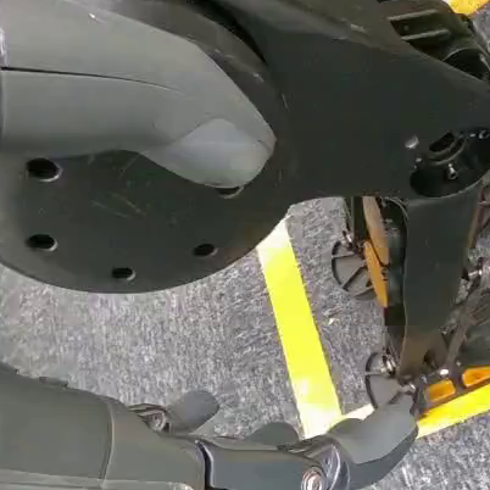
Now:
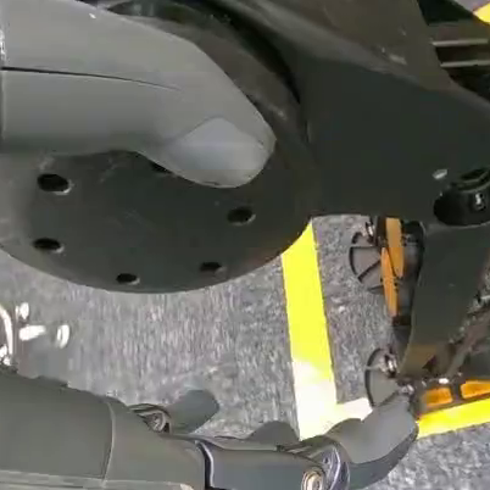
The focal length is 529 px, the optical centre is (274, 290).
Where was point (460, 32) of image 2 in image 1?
[409, 6]
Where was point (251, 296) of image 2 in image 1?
[241, 323]
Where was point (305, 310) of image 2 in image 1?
[296, 327]
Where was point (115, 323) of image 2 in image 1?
[107, 371]
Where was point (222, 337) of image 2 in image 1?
[217, 367]
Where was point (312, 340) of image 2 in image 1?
[308, 356]
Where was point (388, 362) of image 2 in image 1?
[386, 363]
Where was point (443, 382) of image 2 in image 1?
[443, 373]
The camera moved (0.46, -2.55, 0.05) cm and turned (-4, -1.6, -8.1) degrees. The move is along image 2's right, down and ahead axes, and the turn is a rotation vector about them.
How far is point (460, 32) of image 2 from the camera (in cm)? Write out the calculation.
Match in image 1: (409, 6)
Lens distortion: small
With the camera's turn undone = (409, 6) rotated by (4, 1.6, 8.1) degrees = (474, -22)
Shift in y = -22 - 32 = -54 px
Pixels from centre = -22 - 290 = -312 px
Depth = (focal length * move down - pixels from centre * move ahead) / shift = (529 * (-2.55) - (-312) * 0.05) / (-54) = (-1348.95 - (-15.6)) / (-54) = -1333.35 / (-54) = 24.7 cm
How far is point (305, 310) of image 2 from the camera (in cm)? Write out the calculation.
Match in image 1: (296, 327)
Lens distortion: small
With the camera's turn undone = (296, 327) rotated by (4, 1.6, 8.1) degrees = (308, 294)
Shift in y = 294 - 310 = -16 px
Pixels from centre = 294 - 290 = 4 px
Depth = (focal length * move down - pixels from centre * move ahead) / shift = (529 * (-2.55) - 4 * 0.05) / (-16) = (-1348.95 - 0.2) / (-16) = -1349.15 / (-16) = 84.3 cm
